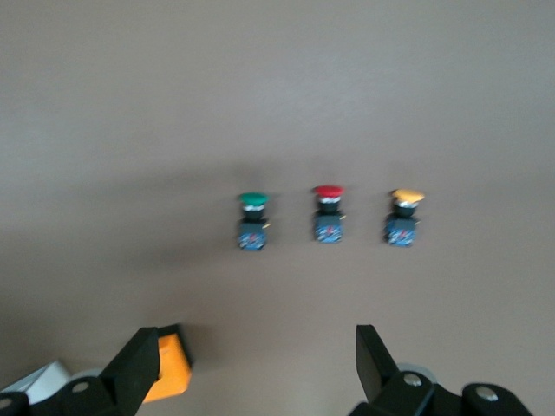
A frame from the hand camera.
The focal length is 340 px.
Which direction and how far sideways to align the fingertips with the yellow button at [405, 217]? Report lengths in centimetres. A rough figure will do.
Roughly 20 centimetres to the right for the yellow button at [405, 217].
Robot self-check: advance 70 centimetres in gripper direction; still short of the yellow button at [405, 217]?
No.
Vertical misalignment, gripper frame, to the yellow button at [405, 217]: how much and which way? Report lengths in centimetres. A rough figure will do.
Go 1 centimetre up.
